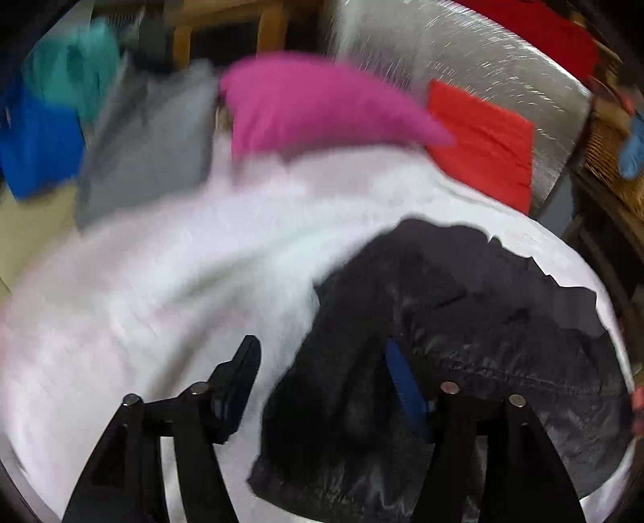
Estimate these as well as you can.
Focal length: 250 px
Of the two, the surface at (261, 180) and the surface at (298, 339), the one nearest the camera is the surface at (298, 339).
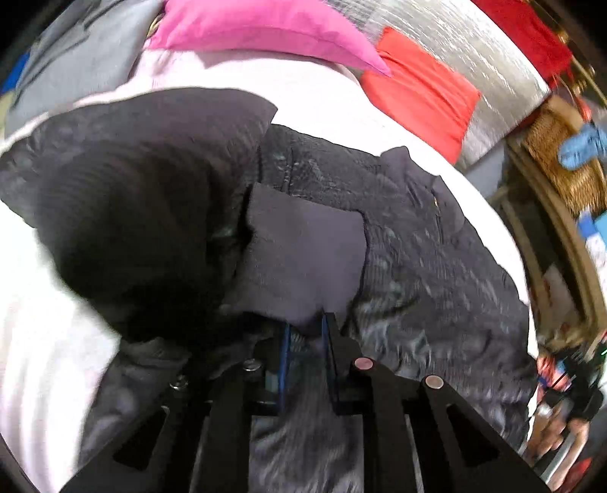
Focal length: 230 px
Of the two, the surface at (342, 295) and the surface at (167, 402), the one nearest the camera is the surface at (167, 402).
